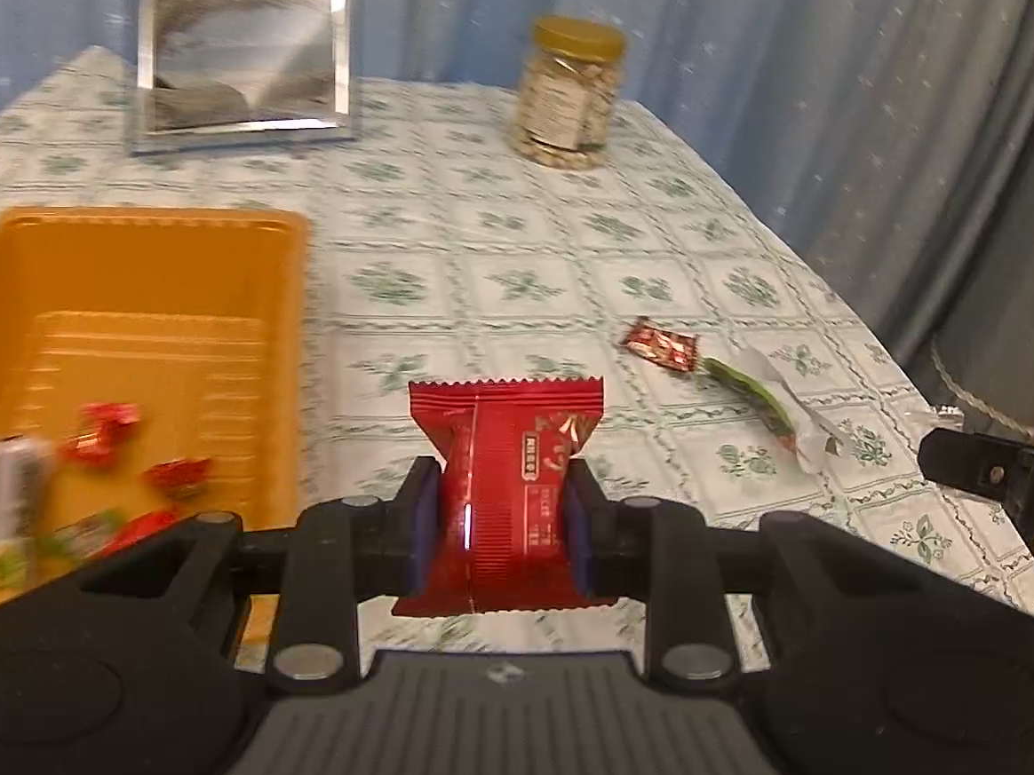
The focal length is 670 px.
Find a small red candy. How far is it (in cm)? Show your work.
Location: (659, 343)
Edges: (625, 333), (699, 360)
Size in pixels = √((699 − 625)² + (360 − 333)²) = 79 px
Real size ≈ 5.4 cm
Distance from the camera = focal length × real size / size in pixels = 670 × 5.4 / 79 = 45.8 cm
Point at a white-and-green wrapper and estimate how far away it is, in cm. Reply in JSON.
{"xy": [779, 403], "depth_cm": 39.8}
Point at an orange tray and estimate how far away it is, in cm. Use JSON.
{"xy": [77, 248], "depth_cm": 35.2}
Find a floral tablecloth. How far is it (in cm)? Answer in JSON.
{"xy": [521, 248], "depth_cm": 52.3}
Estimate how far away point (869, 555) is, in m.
0.079
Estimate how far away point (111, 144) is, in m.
0.544
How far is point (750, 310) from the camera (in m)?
0.517
